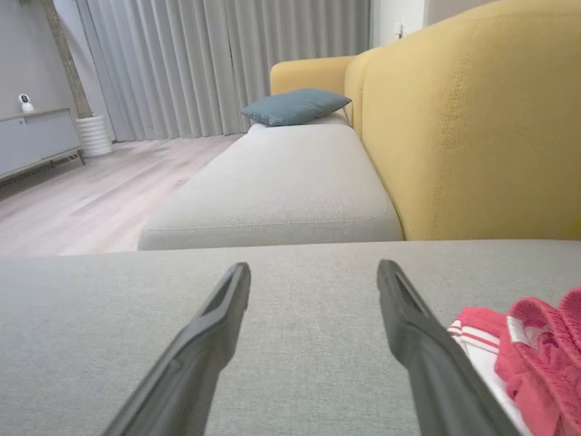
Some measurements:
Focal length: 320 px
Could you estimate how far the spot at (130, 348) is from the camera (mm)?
283 mm
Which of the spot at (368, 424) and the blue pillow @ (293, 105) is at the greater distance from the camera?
the blue pillow @ (293, 105)
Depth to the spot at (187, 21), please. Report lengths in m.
3.434 m
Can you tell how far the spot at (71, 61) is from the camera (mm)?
3077 mm
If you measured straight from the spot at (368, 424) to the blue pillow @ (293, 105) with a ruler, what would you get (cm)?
164.4 cm
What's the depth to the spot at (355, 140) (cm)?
122.4 cm
